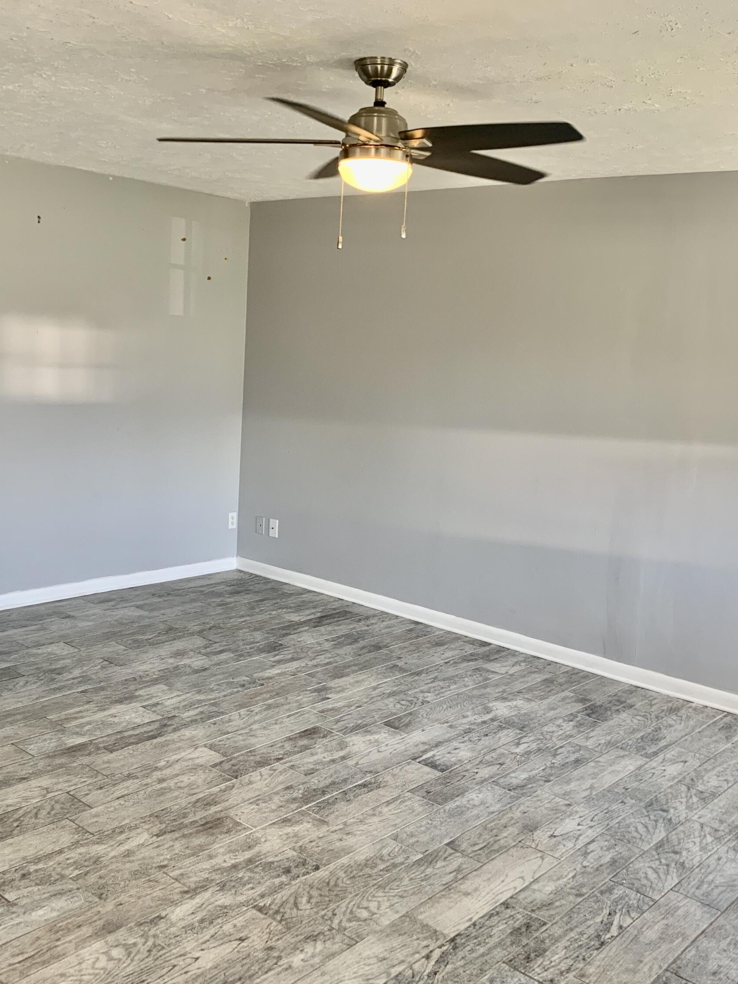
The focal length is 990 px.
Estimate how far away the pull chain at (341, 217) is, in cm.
311.0
